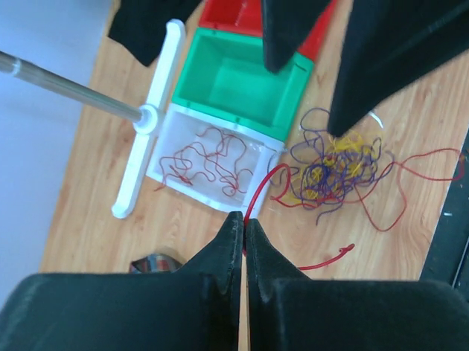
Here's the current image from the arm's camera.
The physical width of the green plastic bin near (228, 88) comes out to 120 millimetres.
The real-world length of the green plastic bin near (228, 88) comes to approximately 184 millimetres.
